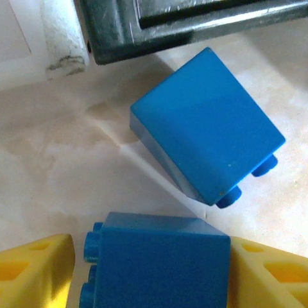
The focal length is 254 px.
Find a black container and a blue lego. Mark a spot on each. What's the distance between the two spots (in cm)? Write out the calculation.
Black container: pixel (199, 19), depth ≈ 7.7 cm
Blue lego: pixel (164, 273), depth ≈ 7.1 cm
Offset in the image plane ≈ 7.6 cm
Depth offset = 7.7 - 7.1 = 0.6 cm
Distance = √(offset in the image plane² + depth offset²) = √(7.6² + 0.6²) = 7.6 cm
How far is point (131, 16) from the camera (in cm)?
7.1
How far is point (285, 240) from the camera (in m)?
0.106
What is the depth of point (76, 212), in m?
0.103
